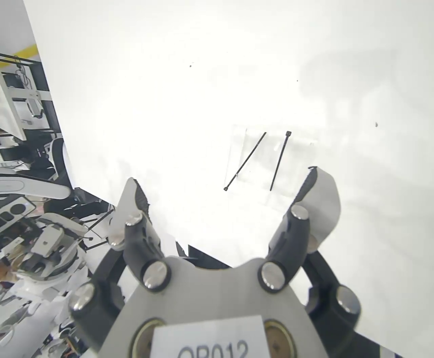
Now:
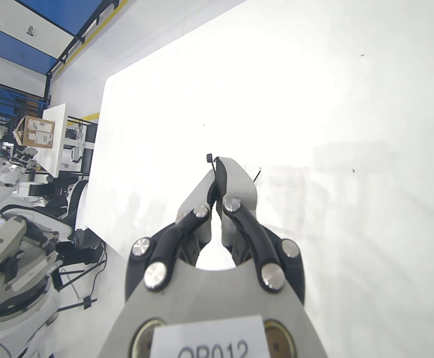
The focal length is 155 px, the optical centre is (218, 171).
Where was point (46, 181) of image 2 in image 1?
[15, 143]
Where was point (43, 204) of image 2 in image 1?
[26, 168]
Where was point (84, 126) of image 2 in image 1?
[26, 67]
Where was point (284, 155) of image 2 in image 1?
[294, 110]
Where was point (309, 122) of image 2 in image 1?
[334, 62]
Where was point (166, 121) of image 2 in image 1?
[135, 63]
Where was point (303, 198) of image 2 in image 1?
[312, 160]
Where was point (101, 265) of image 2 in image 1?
[112, 213]
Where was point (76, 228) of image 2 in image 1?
[74, 187]
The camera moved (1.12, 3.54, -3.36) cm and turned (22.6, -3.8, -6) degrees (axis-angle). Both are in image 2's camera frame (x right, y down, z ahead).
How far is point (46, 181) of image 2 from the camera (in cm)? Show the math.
Same point in image 1: (15, 143)
Lens distortion: too large to triangulate
Depth by eye ≈ 189.9 cm
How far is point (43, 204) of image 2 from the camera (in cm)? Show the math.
Same point in image 1: (26, 168)
Lens distortion: too large to triangulate
Depth by eye ≈ 186.7 cm
